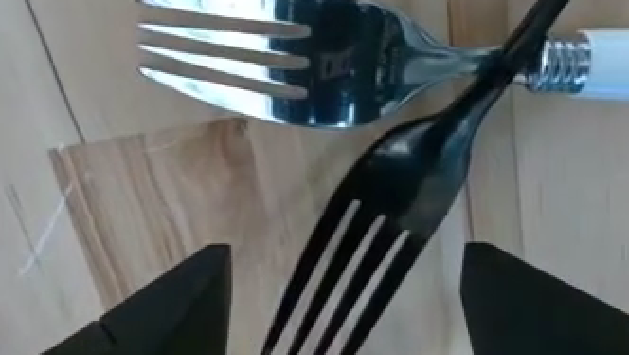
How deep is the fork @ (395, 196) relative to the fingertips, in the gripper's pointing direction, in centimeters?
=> 1.9 centimeters in the pointing direction.
